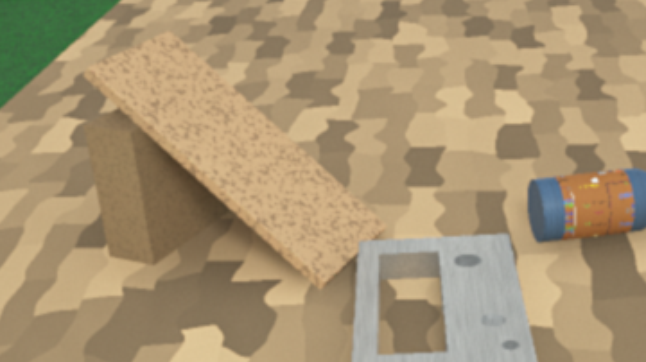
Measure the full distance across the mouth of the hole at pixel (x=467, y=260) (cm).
1.8 cm

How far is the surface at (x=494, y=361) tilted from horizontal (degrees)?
0°

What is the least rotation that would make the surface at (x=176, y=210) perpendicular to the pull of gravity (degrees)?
90°

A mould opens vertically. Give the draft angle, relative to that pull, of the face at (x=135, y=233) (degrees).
0°

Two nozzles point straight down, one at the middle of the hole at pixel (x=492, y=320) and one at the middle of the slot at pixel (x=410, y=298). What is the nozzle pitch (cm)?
5.7 cm

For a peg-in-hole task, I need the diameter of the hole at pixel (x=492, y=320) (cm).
1.5 cm

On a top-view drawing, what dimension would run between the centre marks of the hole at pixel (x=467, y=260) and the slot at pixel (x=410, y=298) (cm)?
6.1 cm

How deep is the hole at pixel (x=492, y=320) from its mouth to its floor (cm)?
0.3 cm

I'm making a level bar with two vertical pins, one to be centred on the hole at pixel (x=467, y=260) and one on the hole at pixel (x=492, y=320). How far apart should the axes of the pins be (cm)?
7.9 cm

